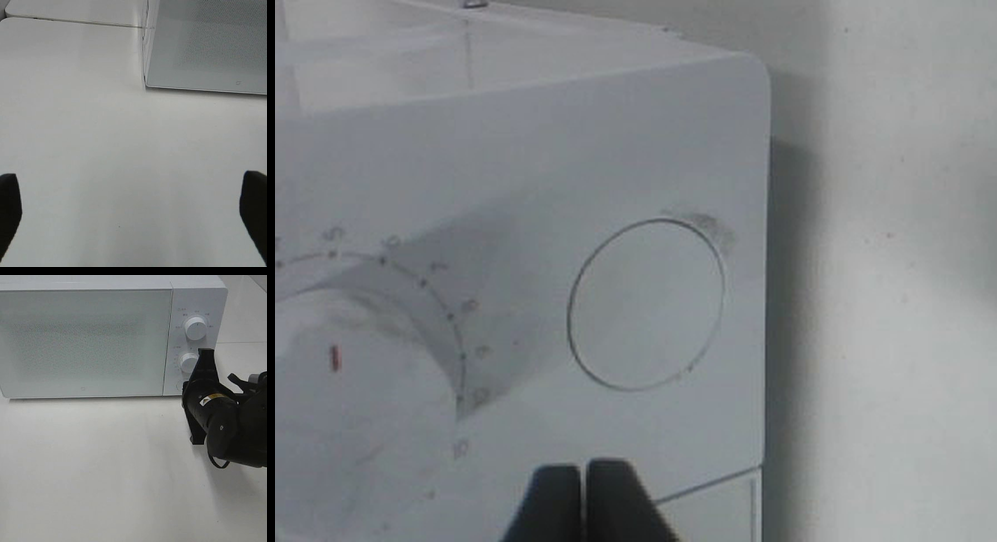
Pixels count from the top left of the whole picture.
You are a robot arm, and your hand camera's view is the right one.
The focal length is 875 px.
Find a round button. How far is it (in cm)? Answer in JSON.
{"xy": [648, 305], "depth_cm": 17.2}
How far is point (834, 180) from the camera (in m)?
0.182
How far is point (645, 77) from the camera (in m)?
0.158
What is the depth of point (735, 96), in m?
0.167
